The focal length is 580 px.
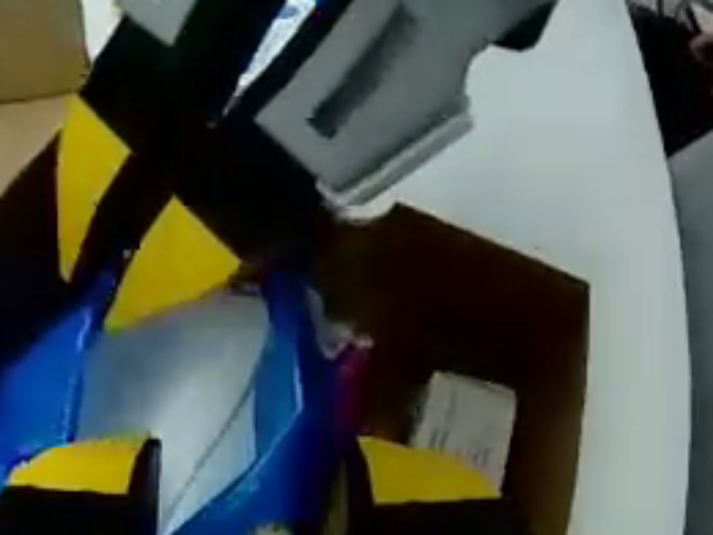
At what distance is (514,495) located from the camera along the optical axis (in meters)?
0.143

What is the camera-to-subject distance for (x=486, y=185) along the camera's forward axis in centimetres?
29.0

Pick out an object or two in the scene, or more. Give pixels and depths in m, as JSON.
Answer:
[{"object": "blue soft pack", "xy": [204, 421], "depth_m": 0.151}]

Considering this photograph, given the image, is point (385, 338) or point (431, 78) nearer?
point (431, 78)

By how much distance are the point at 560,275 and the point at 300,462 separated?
82 millimetres

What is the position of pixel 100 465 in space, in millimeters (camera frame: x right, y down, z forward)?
(-42, 35, 88)

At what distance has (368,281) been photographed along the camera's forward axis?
175 mm

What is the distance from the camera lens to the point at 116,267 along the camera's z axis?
139mm

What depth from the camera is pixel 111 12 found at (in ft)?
0.960

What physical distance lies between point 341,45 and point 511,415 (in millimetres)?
110

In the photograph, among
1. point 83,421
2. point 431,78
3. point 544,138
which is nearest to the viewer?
point 431,78

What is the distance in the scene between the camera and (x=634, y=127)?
0.357 meters

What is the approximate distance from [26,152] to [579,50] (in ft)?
1.278

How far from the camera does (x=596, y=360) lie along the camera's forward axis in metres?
0.250

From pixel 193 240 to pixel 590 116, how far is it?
31.4 cm

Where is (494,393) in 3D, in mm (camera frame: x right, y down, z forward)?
(39, 36, 157)

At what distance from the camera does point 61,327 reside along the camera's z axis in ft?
0.447

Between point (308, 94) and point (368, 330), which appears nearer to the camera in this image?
point (308, 94)
